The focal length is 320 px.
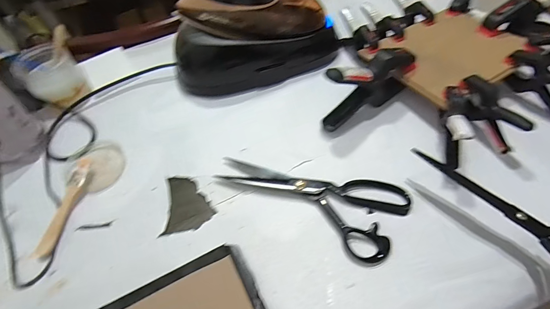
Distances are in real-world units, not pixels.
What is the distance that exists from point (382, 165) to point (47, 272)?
447 mm

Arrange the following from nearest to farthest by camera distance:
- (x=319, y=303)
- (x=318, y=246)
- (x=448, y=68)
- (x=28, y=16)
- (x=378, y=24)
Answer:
(x=319, y=303) < (x=318, y=246) < (x=448, y=68) < (x=378, y=24) < (x=28, y=16)

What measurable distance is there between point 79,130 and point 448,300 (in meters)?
0.572

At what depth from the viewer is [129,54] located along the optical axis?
656 mm

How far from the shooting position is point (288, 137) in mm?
487

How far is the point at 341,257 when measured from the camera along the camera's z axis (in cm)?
36.7

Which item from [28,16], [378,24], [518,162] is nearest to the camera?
[518,162]

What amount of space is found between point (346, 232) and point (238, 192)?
152 mm

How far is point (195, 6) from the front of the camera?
1.595 ft

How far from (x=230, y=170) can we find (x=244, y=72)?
0.205m

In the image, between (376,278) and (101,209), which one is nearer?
(376,278)

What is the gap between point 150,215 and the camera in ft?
1.381

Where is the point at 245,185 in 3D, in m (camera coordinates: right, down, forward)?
(-0.041, 0.042, 0.440)

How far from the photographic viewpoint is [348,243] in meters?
0.374

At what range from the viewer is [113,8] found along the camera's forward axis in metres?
1.780

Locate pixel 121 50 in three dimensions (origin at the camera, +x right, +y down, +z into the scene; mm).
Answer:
(-319, -215, 658)

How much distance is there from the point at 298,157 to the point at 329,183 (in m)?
0.066

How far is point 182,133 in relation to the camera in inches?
19.81

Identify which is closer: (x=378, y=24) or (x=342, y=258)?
(x=342, y=258)

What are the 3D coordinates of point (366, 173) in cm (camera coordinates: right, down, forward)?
(12.6, 2.6, 43.7)

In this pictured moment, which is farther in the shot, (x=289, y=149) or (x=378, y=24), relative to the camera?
(x=378, y=24)

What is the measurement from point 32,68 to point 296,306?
21.83 inches

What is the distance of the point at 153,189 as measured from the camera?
450 mm
